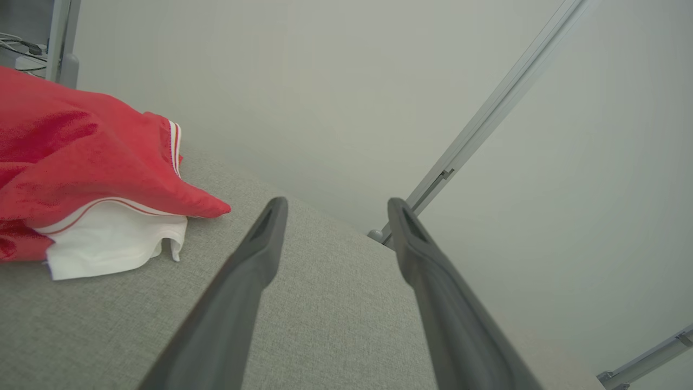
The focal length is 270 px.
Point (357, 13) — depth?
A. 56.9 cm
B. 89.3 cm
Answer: A
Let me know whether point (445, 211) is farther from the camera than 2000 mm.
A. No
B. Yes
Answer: A
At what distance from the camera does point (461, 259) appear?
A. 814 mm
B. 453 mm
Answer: A
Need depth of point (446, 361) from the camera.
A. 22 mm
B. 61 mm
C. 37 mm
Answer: B
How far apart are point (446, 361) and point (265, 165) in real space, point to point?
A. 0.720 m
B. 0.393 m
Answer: A
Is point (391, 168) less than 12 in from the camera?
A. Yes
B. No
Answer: B
